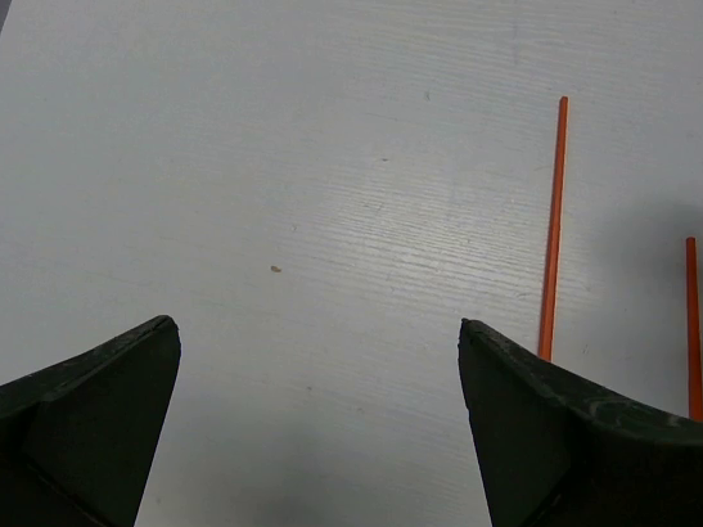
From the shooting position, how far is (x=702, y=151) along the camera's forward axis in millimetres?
319

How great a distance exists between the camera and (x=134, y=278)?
0.333 meters

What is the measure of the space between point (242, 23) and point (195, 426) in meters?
0.276

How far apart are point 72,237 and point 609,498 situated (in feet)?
1.179

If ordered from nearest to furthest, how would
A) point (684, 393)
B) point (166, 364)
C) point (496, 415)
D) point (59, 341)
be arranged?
point (496, 415) → point (166, 364) → point (684, 393) → point (59, 341)

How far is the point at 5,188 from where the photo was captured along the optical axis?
1.149 feet

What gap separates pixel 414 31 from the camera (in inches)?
13.54

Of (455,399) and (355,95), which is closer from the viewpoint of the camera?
(455,399)

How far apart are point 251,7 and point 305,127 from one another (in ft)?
0.328

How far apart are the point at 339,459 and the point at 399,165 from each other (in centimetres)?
19.0

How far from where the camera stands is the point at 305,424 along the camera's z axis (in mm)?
312

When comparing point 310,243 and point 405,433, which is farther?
point 310,243

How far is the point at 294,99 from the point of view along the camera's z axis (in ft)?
1.125

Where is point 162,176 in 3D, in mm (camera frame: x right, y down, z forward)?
(-130, -59, 342)

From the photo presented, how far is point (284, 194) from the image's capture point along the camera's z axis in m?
0.334

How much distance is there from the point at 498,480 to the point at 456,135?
0.846 feet

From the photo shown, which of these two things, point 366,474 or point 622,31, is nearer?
point 366,474

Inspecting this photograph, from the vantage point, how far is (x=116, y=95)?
35.4cm

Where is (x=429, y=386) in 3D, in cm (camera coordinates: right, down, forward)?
(4.8, 7.5, 31.0)

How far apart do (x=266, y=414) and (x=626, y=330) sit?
0.740 feet

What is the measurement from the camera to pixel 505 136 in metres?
0.329

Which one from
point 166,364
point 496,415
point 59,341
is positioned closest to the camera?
point 496,415

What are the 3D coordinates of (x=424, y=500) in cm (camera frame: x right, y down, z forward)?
(4.4, 14.2, 30.0)
